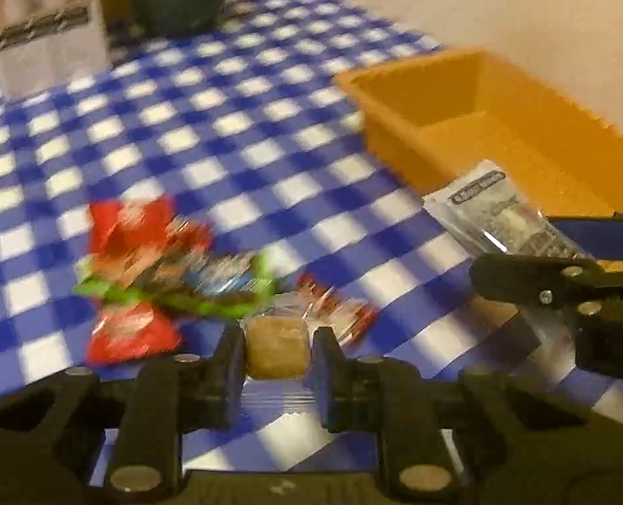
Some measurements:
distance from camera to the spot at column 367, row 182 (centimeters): 40
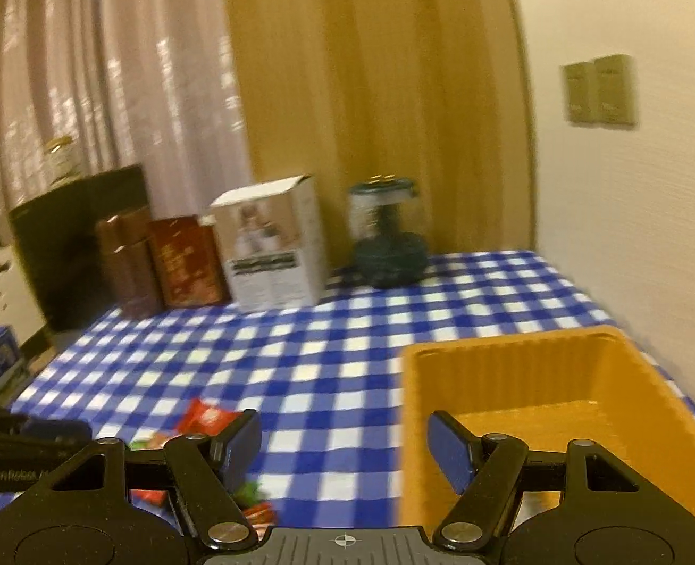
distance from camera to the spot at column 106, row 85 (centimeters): 135
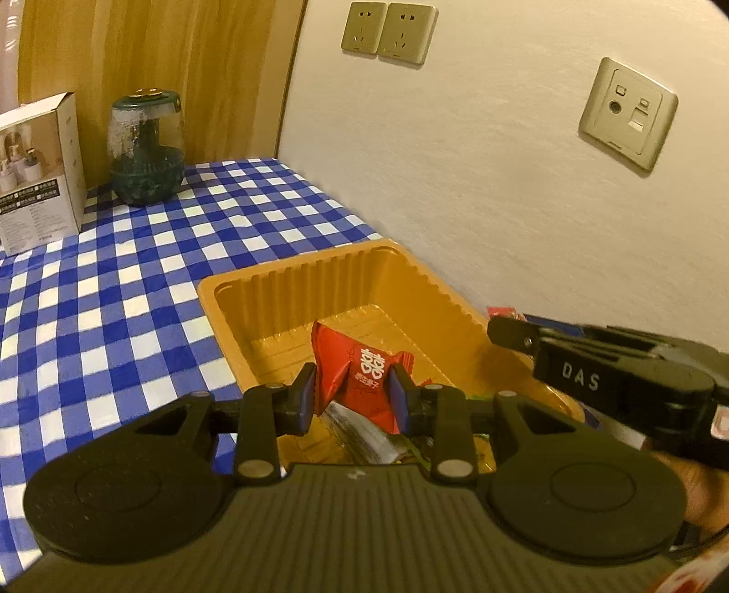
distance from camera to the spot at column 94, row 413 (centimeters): 20
